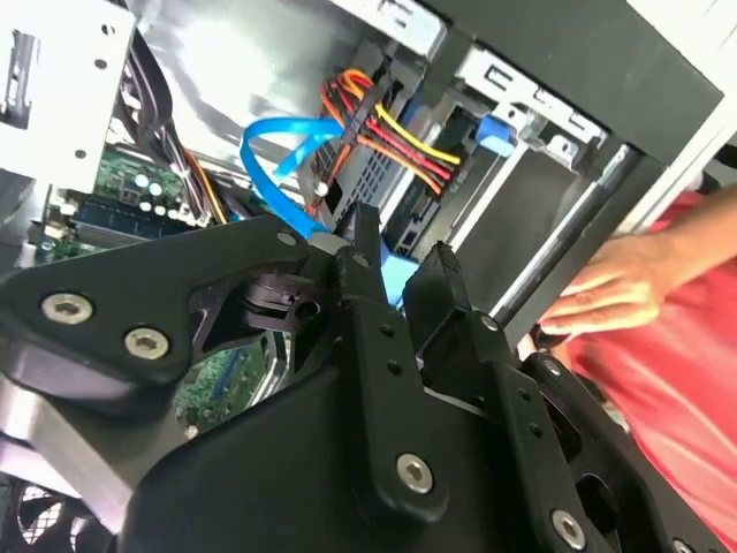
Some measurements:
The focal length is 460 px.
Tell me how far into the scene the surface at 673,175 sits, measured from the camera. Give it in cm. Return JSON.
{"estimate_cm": 46.3}
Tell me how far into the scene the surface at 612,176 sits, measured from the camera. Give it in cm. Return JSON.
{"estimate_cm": 21.0}
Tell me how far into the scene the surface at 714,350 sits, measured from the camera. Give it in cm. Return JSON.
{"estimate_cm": 57.0}
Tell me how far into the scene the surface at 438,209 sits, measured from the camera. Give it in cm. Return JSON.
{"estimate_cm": 21.3}
